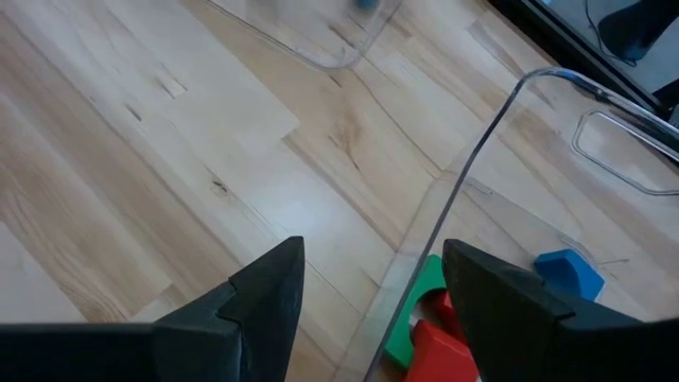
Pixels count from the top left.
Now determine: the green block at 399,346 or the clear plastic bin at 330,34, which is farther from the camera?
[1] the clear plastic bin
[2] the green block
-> [1]
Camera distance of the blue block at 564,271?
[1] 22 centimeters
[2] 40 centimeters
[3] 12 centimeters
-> [1]
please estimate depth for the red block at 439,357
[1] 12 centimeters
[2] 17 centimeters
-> [2]
